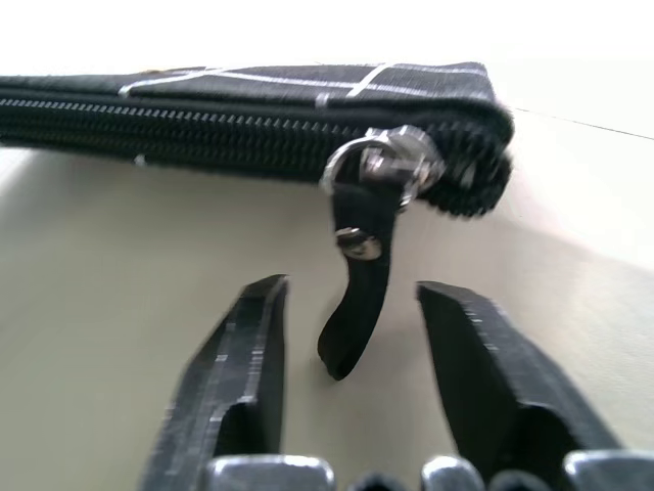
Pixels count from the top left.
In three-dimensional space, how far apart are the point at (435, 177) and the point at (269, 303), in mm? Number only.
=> 43
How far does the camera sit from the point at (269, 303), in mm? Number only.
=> 78
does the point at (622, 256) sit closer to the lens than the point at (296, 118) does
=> nope
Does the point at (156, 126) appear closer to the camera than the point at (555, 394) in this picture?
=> nope
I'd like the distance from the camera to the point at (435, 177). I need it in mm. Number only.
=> 84
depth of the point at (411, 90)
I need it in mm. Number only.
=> 83
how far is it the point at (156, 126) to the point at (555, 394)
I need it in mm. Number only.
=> 99
